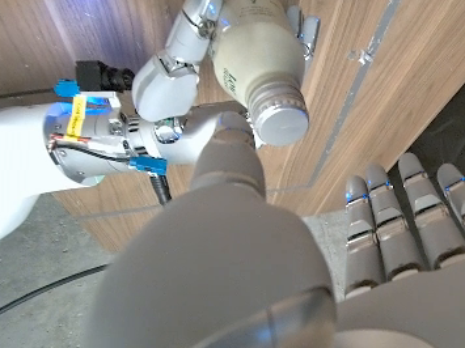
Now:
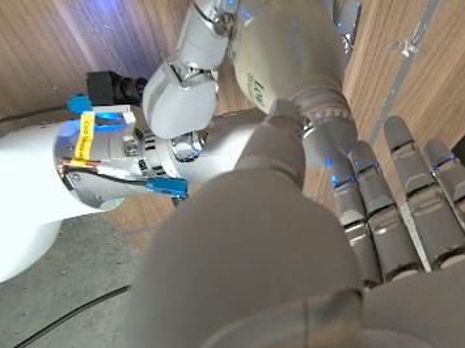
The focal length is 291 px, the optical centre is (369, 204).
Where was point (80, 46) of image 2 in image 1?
[58, 29]
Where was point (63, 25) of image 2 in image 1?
[45, 9]
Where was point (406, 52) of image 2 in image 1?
[363, 61]
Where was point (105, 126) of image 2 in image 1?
[91, 109]
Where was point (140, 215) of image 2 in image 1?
[98, 199]
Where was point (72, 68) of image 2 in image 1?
[47, 49]
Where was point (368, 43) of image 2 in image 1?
[329, 50]
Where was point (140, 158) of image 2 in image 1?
[124, 139]
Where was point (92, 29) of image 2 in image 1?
[72, 15]
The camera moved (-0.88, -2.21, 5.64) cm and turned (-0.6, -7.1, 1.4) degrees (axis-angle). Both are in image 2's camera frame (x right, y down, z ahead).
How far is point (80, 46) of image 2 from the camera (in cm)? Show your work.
In image 1: (58, 29)
Lens distortion: small, but non-square pixels can throw off triangulation
Depth by eye ~ 26.7 cm
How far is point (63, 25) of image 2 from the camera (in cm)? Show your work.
In image 1: (45, 9)
Lens distortion: small, but non-square pixels can throw off triangulation
Depth by eye ~ 24.9 cm
